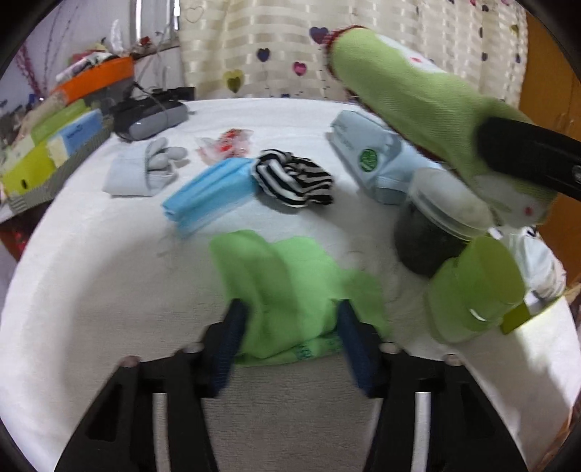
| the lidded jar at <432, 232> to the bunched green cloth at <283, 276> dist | 99 millimeters |
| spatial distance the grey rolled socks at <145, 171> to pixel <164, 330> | 152 millimeters |
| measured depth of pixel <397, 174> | 165 millimeters |
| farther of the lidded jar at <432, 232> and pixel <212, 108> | Pixel <212, 108> |
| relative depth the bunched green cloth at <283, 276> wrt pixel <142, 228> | -30 millimeters |
